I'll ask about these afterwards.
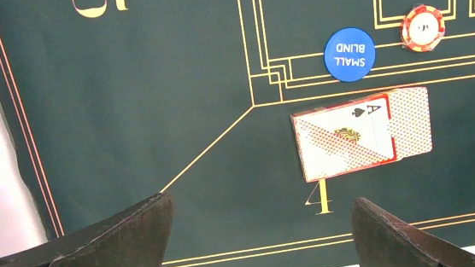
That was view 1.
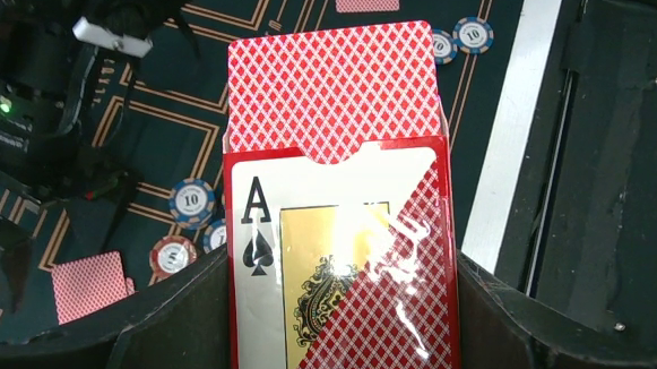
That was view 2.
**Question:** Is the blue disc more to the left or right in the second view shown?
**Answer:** right

